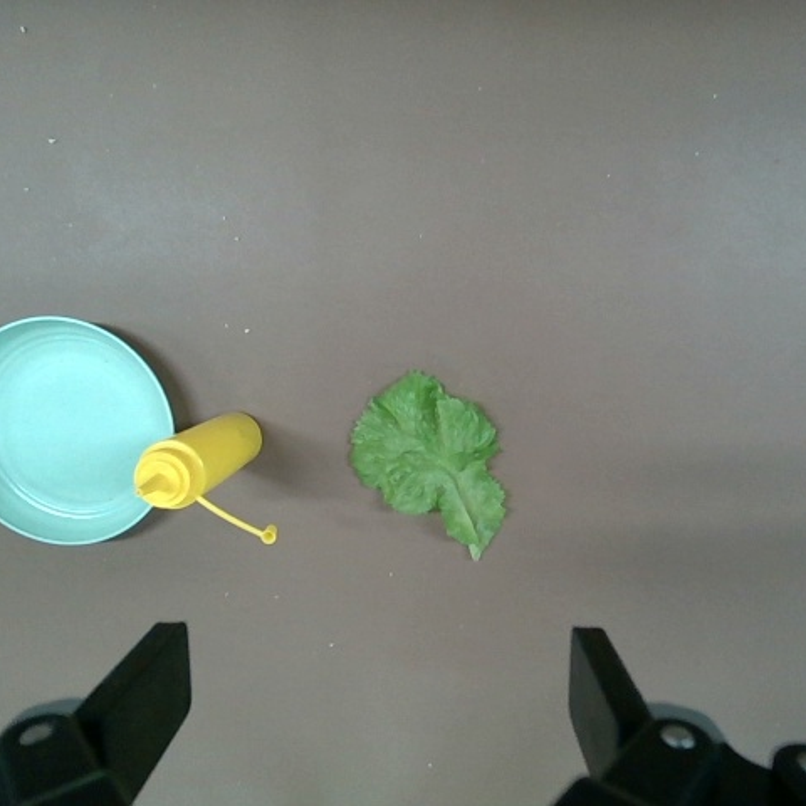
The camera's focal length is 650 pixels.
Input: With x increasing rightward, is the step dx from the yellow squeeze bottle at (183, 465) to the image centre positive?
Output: yes
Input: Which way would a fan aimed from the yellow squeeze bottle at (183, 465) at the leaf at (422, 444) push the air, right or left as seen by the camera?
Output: right
